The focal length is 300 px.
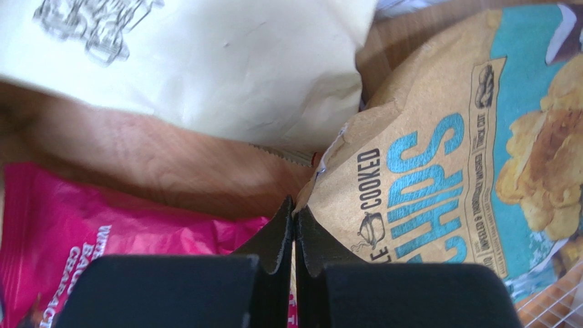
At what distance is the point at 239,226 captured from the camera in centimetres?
16.9

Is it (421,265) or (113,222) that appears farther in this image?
(113,222)

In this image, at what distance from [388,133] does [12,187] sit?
0.185 meters

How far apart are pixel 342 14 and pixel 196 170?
118mm

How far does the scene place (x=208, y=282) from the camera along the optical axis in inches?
1.27

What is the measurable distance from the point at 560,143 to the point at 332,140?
0.551 ft

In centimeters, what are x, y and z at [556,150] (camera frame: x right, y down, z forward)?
(18.0, -1.2, 20.2)

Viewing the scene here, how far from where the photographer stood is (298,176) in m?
0.202

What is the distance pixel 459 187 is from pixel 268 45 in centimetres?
14.7

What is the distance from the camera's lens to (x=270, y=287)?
44 mm

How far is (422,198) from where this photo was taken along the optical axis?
0.182 metres

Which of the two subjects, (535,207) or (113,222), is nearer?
(113,222)

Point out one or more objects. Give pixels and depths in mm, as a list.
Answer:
- tan-and-teal chips bag [438,157]: 177 mm

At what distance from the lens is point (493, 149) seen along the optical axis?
191mm

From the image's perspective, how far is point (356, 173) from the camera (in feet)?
0.534

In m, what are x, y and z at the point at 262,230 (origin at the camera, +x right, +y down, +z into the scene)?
(-0.011, 0.022, 0.101)

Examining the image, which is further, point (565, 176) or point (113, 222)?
point (565, 176)

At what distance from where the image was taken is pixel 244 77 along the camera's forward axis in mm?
138
